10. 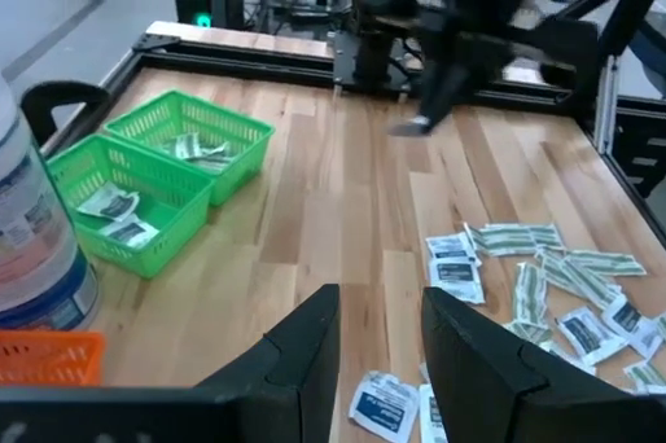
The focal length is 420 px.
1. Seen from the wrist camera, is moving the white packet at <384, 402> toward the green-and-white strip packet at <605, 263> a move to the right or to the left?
right
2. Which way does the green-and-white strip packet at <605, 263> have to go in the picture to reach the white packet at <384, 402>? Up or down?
down
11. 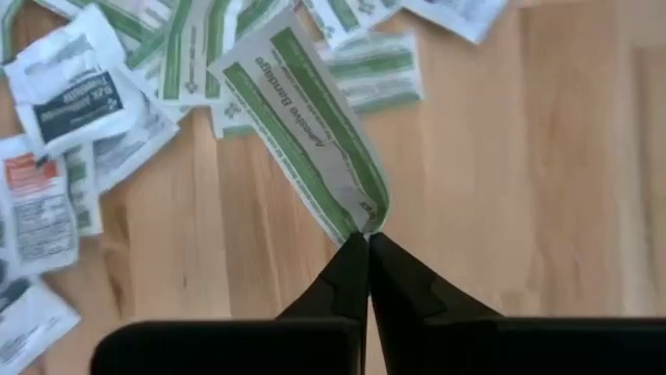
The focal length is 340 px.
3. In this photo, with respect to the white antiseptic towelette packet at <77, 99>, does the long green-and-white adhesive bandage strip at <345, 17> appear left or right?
right
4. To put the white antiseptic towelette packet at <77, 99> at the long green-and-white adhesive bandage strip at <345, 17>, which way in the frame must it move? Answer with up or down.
up
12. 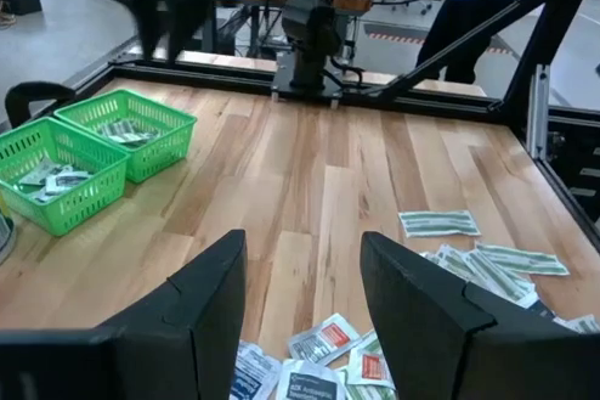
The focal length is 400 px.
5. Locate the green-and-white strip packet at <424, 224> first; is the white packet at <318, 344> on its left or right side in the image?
left
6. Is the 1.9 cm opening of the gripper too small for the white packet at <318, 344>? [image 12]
yes
